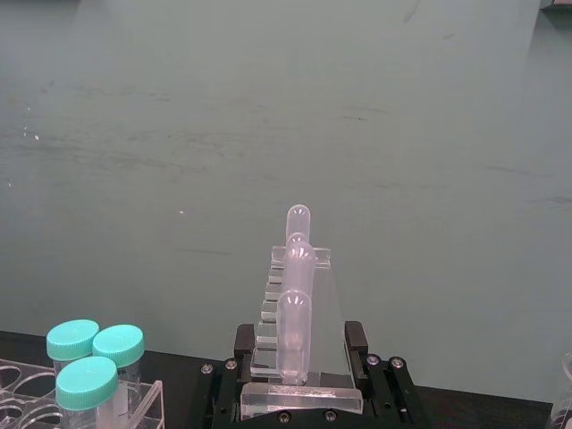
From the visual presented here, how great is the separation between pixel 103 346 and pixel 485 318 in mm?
738

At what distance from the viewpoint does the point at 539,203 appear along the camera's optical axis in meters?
0.633

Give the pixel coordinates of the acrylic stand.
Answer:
(303, 395)

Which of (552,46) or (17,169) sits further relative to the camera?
(17,169)

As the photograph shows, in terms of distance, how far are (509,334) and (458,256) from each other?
0.212 metres

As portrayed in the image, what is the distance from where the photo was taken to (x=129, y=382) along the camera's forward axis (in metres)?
0.253

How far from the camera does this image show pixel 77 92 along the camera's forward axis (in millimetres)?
709

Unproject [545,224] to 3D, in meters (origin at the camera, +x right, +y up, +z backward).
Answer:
(0.481, -0.017, -0.643)

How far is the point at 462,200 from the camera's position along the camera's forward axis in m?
0.658

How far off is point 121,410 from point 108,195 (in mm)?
614

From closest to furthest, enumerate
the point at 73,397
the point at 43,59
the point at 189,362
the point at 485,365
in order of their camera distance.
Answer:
the point at 73,397 < the point at 189,362 < the point at 43,59 < the point at 485,365

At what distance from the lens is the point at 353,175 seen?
67.9 cm

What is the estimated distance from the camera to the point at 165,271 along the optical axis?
31.70 inches

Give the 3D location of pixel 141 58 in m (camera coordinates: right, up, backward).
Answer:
(-0.275, 0.303, -0.673)

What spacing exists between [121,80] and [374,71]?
485 mm

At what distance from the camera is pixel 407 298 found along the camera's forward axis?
74.2cm

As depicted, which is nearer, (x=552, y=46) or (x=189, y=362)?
(x=189, y=362)

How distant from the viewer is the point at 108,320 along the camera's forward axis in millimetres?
867
